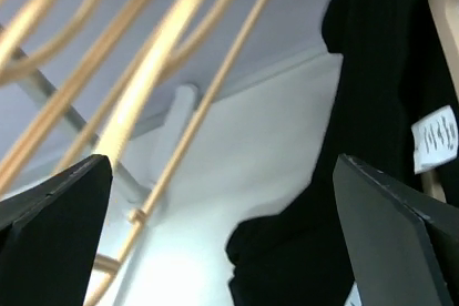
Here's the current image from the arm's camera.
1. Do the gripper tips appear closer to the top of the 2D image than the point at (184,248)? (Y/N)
Y.
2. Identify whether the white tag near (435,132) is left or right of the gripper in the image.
The answer is right.
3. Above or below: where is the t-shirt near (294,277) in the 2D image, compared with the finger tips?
In the 2D image, the t-shirt near (294,277) is below the finger tips.
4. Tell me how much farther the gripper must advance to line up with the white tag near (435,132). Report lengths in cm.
Around 6.6 centimeters to go.
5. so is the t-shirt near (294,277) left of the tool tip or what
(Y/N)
N.
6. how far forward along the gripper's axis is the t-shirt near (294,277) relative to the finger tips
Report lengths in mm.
It's 57 millimeters.
